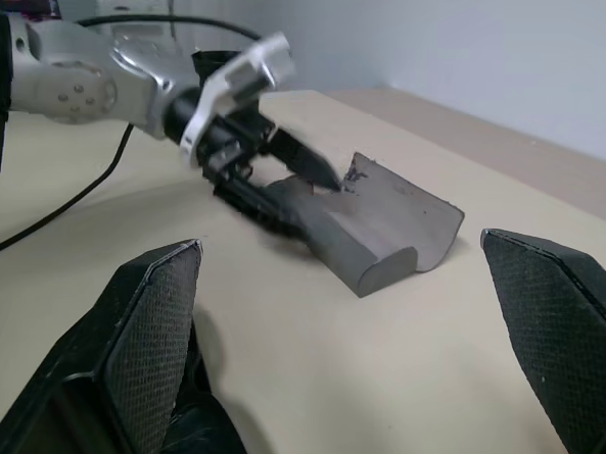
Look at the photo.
Please tell me the depth of the point at (208, 105) as seen from the camera. Use meters.
Answer: 0.283
camera to the point at (308, 257) distance pls
Use meters.
Answer: 0.326
Who's closer to the camera, the point at (326, 221) or the point at (202, 401)?
Answer: point at (202, 401)
